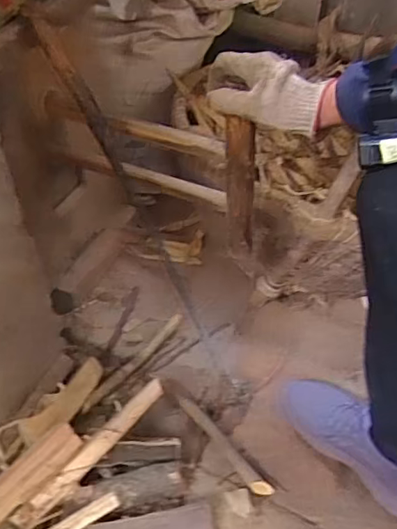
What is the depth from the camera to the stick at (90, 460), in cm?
70.2
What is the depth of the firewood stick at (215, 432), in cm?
79.9
